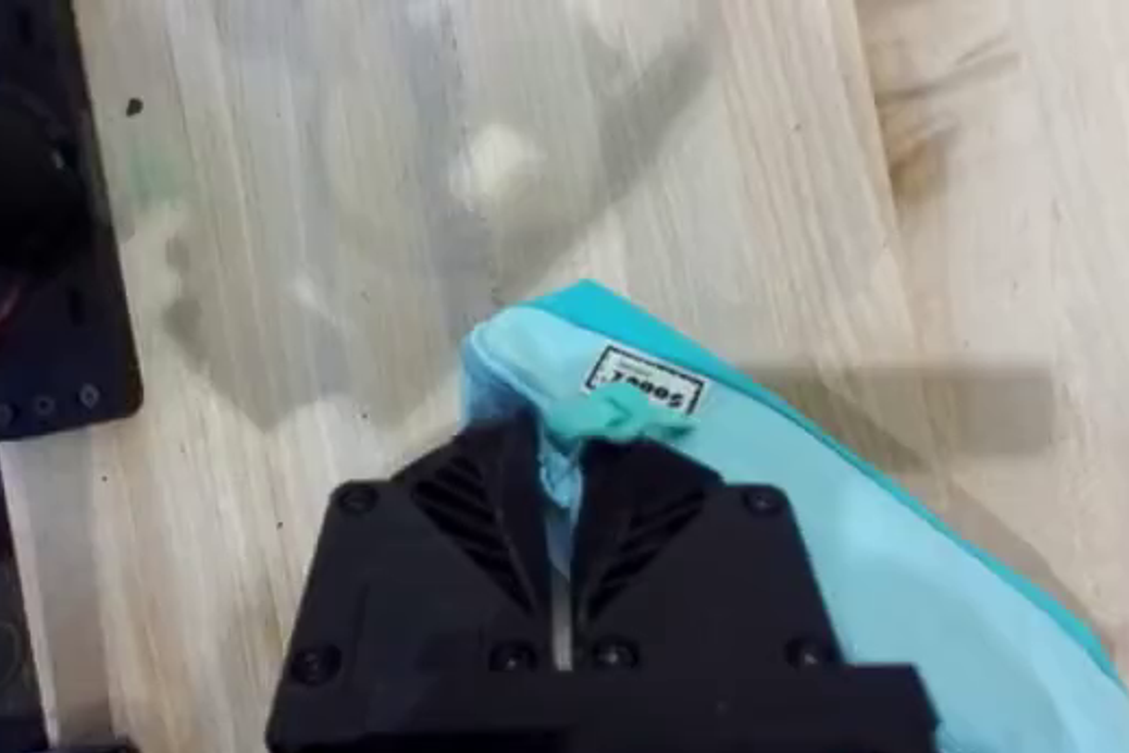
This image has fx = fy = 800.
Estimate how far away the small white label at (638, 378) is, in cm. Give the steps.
True size ≈ 2.9 cm
Edge pixels: (593, 365), (698, 395)
Size in the image = √((698 - 593)² + (395 - 365)²) = 109 px
Distance from the camera = focal length × true size / size in the image = 800 × 2.9 / 109 = 21.3 cm
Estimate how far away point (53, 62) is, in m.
0.310
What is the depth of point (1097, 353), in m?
0.254
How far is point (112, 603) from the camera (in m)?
0.320
